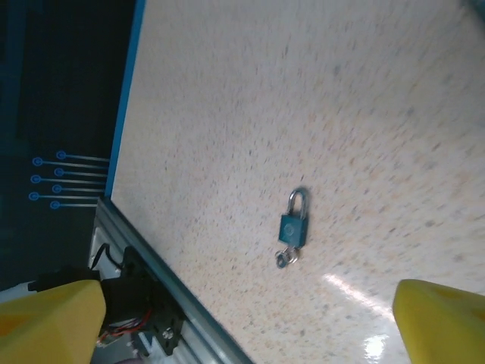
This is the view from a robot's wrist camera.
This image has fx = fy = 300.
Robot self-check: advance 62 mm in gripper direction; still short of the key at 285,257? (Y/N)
Y.
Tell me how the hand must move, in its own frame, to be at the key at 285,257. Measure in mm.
Right by 35 mm; down by 102 mm; forward by 140 mm.
